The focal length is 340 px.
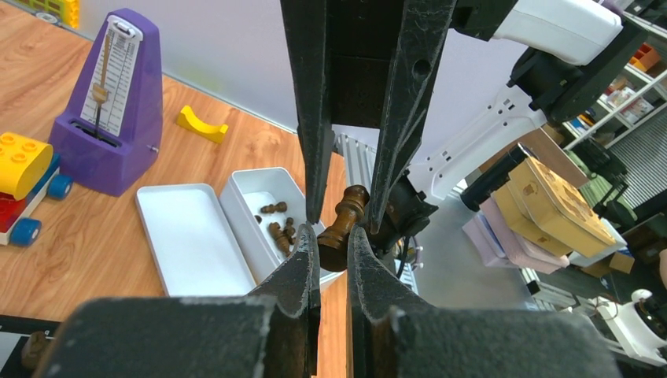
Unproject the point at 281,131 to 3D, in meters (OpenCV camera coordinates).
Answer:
(-0.121, -0.125, 0.706)

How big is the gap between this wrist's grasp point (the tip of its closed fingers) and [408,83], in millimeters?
75

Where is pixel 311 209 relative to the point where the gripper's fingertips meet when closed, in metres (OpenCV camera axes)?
(-0.012, -0.009, 0.018)

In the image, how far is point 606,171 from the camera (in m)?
3.728

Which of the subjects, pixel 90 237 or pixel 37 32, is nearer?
pixel 90 237

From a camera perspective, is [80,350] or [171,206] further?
[171,206]

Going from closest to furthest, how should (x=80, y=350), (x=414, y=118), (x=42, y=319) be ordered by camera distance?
(x=80, y=350) → (x=414, y=118) → (x=42, y=319)

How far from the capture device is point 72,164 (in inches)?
15.30

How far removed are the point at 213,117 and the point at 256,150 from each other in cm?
9.9

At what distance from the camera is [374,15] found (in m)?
0.161

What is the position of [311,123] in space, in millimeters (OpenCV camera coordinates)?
(-13, -33, 164)

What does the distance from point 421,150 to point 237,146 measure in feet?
1.572

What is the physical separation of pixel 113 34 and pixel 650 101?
17.006 feet

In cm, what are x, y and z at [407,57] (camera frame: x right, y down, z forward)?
(3.0, -6.1, 15.2)

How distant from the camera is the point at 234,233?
0.466m

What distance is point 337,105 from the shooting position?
206mm

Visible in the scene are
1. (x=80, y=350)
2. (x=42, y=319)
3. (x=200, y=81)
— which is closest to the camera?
(x=80, y=350)

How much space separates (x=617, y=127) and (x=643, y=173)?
60.4 centimetres

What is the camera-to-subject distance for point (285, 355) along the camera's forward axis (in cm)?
3.6

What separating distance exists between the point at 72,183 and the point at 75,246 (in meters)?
0.088

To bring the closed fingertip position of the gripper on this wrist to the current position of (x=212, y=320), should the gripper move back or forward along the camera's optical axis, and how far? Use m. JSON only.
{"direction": "back", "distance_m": 0.117}

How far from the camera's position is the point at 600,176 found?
3.764 metres

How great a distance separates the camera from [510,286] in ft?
2.576

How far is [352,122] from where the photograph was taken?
220mm

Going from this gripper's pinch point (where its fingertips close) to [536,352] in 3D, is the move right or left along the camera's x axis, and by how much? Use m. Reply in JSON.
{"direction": "right", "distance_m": 0.020}

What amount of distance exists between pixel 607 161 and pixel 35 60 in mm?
4750

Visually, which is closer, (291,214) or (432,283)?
(291,214)
